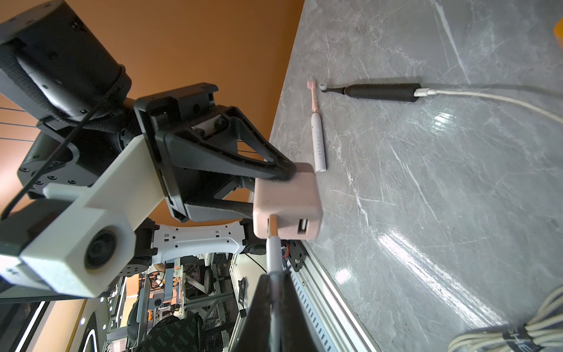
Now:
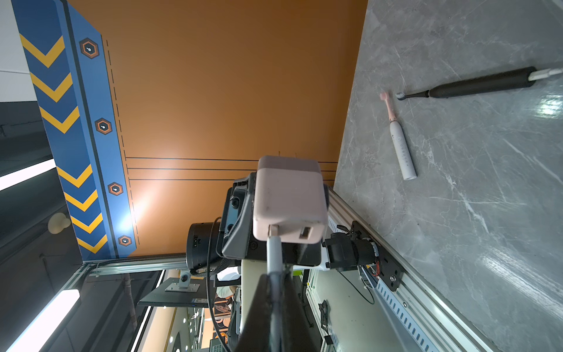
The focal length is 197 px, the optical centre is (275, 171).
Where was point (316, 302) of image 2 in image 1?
[237, 279]
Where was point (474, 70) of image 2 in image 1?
[380, 76]
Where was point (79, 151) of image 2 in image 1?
out of view
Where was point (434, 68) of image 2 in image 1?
[353, 66]
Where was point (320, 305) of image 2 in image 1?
[239, 282]
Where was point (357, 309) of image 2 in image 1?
hidden
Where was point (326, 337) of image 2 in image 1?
[242, 310]
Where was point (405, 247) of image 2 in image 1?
hidden
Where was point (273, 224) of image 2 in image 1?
moved
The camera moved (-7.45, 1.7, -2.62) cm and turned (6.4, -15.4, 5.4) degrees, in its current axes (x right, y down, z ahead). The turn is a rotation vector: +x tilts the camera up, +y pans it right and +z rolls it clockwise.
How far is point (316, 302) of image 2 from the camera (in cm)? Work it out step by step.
Same point in image 1: (237, 279)
Lens distortion: small, but non-square pixels can throw off triangulation
Estimated depth ≈ 92.0 cm
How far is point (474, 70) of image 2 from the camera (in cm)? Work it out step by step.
Same point in image 1: (380, 76)
Lens distortion: small, but non-square pixels can throw off triangulation
Estimated depth ≈ 33.1 cm
